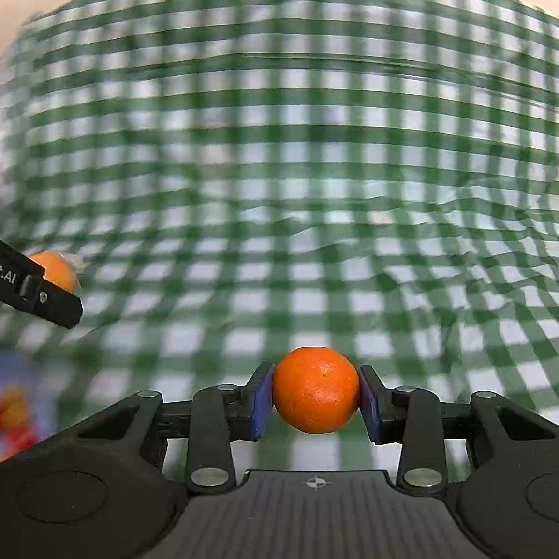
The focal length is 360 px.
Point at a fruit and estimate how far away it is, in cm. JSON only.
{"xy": [316, 389], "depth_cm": 11.9}
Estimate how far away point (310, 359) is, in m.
0.127
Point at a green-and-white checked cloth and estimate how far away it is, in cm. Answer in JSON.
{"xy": [420, 176], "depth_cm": 53.5}
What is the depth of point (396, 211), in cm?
51.8
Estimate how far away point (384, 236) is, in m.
0.484
